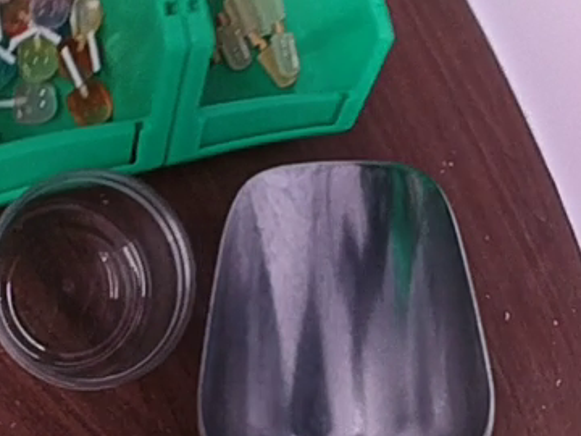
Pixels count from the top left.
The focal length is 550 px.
Query: Measure the spot at (x=375, y=150) to the spot at (x=194, y=314), straight line. Report lengths in mm.
Result: ~171 mm
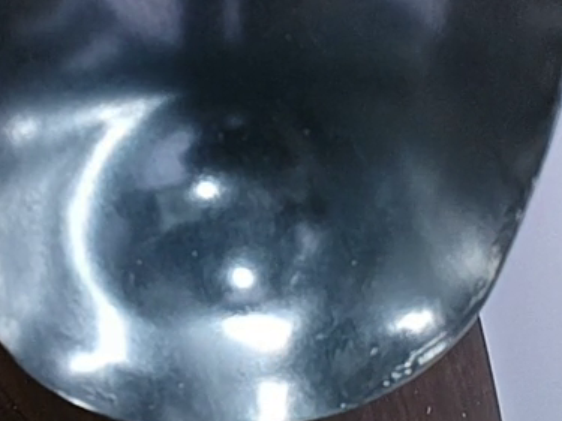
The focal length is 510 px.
Query: Measure the spot at (x=433, y=388) to the spot at (x=543, y=348), straight line. Report lengths in mm.
Result: ~189 mm
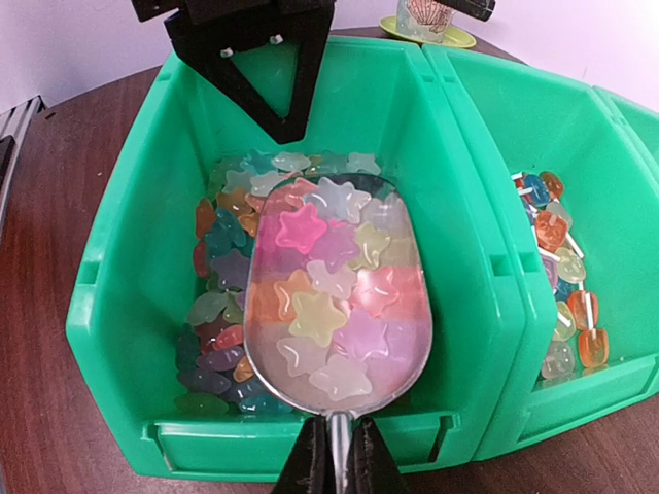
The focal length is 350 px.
Query: Measure the spot at (x=524, y=159) to the spot at (x=447, y=319), straight line. Report lengths in mm.
Result: ~154 mm
